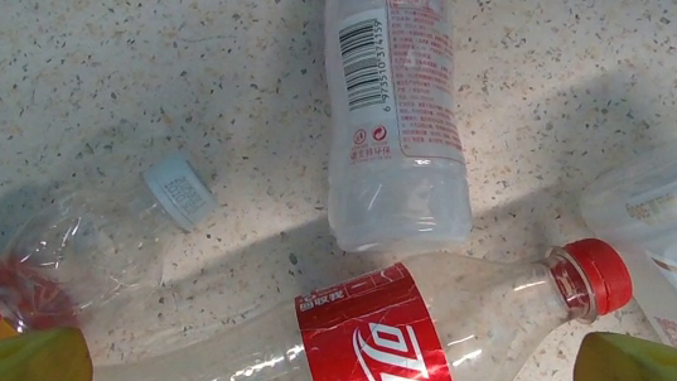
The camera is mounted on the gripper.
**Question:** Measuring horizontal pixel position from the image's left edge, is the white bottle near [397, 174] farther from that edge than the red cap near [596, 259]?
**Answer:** no

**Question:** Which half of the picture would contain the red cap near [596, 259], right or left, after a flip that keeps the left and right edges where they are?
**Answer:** right

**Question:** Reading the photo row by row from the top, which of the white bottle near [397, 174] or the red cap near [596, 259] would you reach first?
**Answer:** the white bottle

